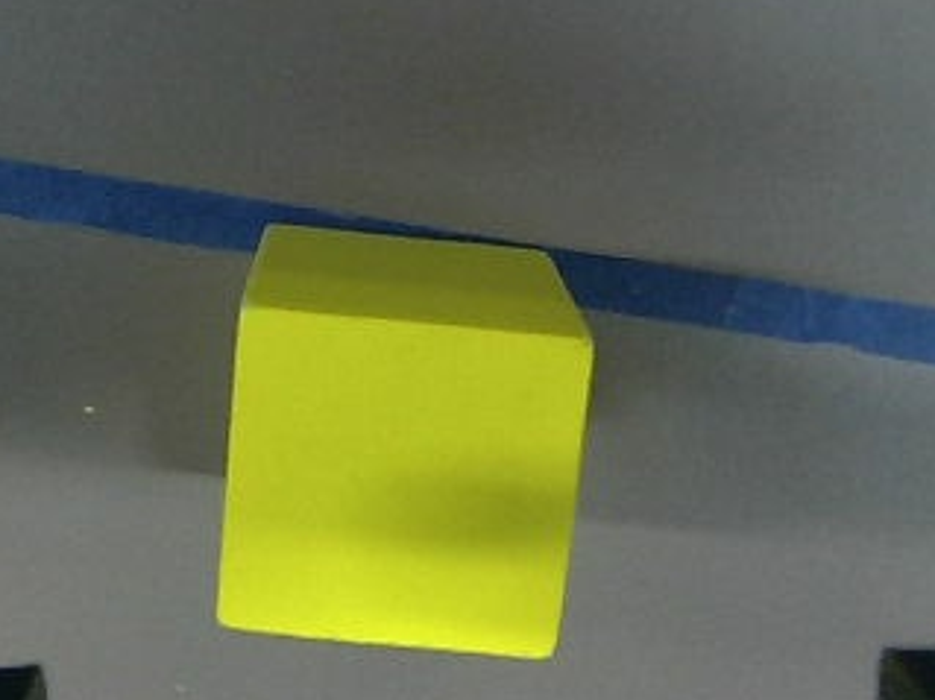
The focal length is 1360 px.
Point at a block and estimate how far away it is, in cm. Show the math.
Position in the image: (405, 443)
Edges: (230, 426), (580, 458)
Apparent span = √((580 − 230)² + (458 − 426)²) = 351 px
True span ≈ 4.7 cm
Depth = focal length × true span ÷ apparent span = 1360 × 4.7 ÷ 351 = 18.2 cm
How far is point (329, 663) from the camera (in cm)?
24.9
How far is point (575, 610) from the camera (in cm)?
24.6
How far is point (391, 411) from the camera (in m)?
0.182
